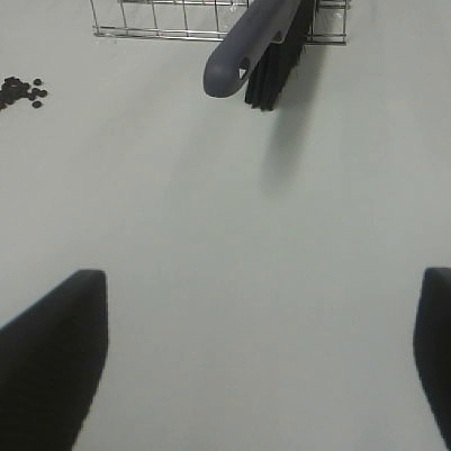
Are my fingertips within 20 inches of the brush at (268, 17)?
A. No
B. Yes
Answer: B
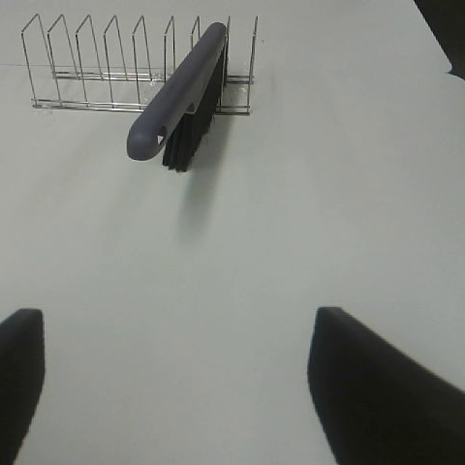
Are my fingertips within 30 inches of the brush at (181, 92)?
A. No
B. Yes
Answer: B
